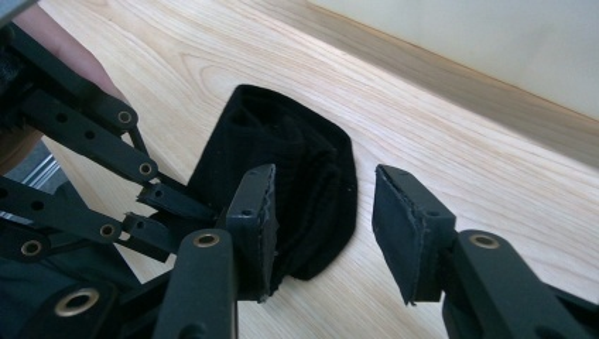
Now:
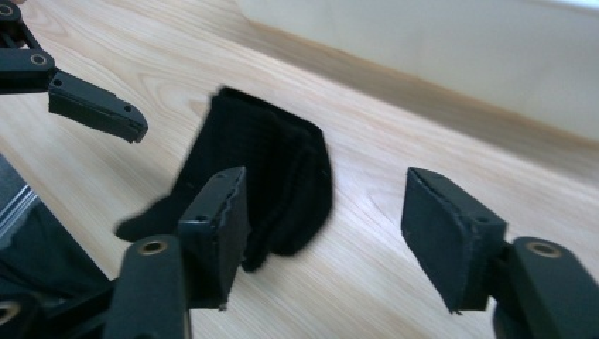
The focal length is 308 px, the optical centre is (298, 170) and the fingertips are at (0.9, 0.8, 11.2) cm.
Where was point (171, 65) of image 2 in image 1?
[217, 46]
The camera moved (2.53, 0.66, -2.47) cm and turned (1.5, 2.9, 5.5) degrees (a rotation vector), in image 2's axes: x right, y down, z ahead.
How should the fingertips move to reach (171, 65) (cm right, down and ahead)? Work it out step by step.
In image 1: (217, 46)
Lens distortion: small
With the camera's turn undone = (217, 46) rotated by (-1.5, -2.9, -5.5) degrees = (190, 63)
Parallax in x = 190 - 171 = 19 px
Pixels from centre = 190 - 298 = -108 px
Depth = (focal length · move right - pixels from centre · move ahead) / parallax = (308 · 2.53 - (-108) · (-2.47)) / 19 = (779.24 - 266.76) / 19 = 512.48 / 19 = 27.0 cm
Right of the camera = (x - centre x) · depth / focal length = (171 - 298) · 27.0 / 308 = -11.1 cm
Down from the camera = (y - centre y) · depth / focal length = (65 - 170) · 27.0 / 308 = -9.2 cm
Offset = (right, down, depth) - fingertips = (-11.1, -9.2, 27.0) - (0.9, 0.8, 11.2) = (-12.0, -10.0, 15.8) cm
Between the fingers? no
